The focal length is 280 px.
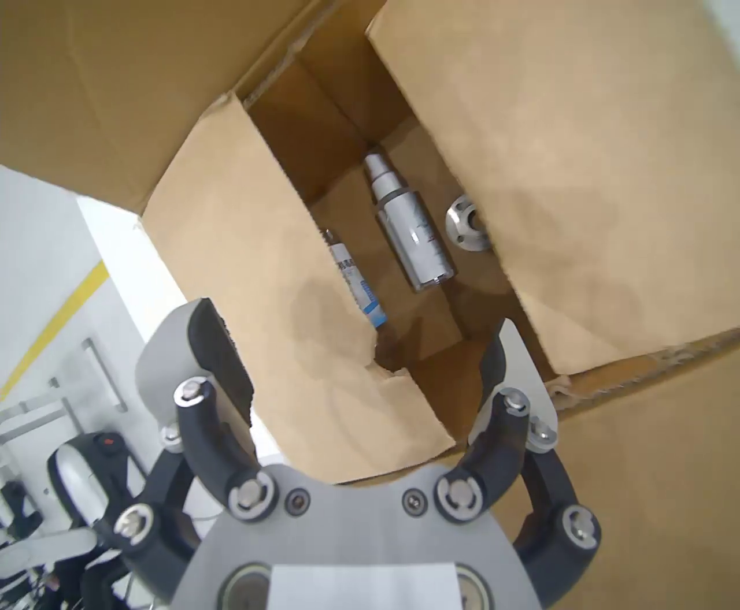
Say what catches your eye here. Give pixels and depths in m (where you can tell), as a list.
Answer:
- white spray bottle (411, 234): 0.259 m
- slim tube (355, 276)
- metal flange (463, 224): 0.252 m

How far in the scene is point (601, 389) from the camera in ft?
0.413

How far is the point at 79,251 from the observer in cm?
131.8

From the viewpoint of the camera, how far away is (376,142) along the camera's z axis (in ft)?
0.857

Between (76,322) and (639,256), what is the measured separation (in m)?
2.107

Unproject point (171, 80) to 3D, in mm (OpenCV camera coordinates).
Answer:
(-96, -115, 131)

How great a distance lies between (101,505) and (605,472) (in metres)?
2.209

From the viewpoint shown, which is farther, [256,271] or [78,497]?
[78,497]

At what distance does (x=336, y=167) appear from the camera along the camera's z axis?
26.5 centimetres

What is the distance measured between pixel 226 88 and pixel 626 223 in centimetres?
22.3

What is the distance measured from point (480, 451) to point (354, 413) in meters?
0.107

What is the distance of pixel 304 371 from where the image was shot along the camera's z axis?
171 mm

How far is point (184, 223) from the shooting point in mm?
178

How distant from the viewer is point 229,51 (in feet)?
0.430

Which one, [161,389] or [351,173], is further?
[351,173]

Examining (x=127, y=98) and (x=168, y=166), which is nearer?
(x=127, y=98)

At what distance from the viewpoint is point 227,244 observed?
169 mm

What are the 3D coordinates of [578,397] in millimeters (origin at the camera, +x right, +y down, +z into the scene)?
(105, 43, 129)
